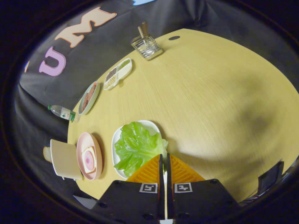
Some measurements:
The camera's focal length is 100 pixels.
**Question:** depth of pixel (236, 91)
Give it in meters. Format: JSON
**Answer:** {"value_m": 0.129}

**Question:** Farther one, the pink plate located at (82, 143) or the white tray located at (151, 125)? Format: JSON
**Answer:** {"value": "pink plate"}

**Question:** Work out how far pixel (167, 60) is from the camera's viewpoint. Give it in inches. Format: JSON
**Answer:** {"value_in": 11.1}

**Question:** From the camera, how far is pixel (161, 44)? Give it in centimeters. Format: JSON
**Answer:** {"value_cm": 37.4}

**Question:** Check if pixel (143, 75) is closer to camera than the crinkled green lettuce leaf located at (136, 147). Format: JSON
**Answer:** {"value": false}

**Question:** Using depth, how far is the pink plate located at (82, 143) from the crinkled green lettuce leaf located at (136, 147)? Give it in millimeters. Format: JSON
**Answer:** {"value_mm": 310}

